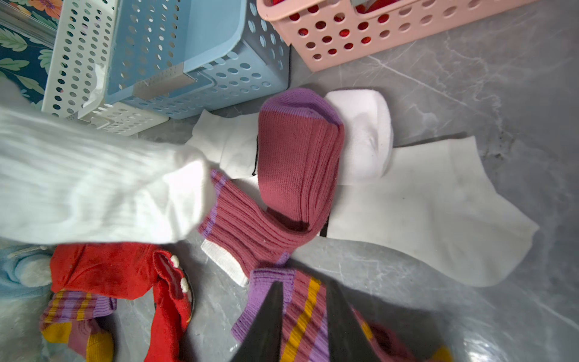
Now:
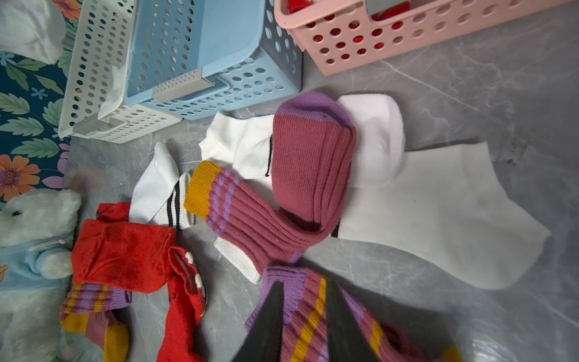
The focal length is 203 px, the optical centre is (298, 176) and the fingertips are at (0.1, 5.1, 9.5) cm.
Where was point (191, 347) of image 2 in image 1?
[177, 355]
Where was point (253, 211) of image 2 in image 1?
[240, 211]
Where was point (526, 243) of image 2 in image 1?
[515, 239]
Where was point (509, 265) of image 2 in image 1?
[498, 262]
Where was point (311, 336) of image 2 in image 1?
[300, 340]
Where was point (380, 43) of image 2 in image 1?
[366, 37]
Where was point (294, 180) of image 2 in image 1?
[280, 178]
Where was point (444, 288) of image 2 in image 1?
[435, 287]
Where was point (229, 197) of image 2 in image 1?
[216, 198]
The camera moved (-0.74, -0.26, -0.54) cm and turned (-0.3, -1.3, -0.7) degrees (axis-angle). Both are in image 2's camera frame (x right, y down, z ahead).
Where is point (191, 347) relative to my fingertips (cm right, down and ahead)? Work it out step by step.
Same point in image 1: (177, 355)
Lens distortion: small
Without the rotation = (177, 355) rotated by (0.3, 1.3, 0.7) degrees = (182, 349)
Disparity in x = 182 − 191 = -9 px, too small to triangulate
Depth ≈ 23.0 cm
Right of the camera ≈ -12.2 cm
Down from the camera ≈ 18.2 cm
Offset = (right, down, depth) − fingertips = (-12.2, 18.2, 23.0) − (0.1, 5.1, 9.5) = (-12.3, 13.1, 13.5) cm
Between the fingers? no
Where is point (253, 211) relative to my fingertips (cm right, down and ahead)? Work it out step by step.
Same point in image 1: (240, 211)
Lens distortion: small
Without the rotation = (240, 211) rotated by (0.3, 1.3, 0.7) degrees = (245, 209)
Disparity in x = 245 − 253 = -8 px, too small to triangulate
Depth ≈ 21.8 cm
Right of the camera ≈ -4.8 cm
Down from the camera ≈ 3.5 cm
Offset = (right, down, depth) − fingertips = (-4.8, 3.5, 21.8) − (0.1, 5.1, 9.5) = (-4.9, -1.6, 12.3) cm
Between the fingers? no
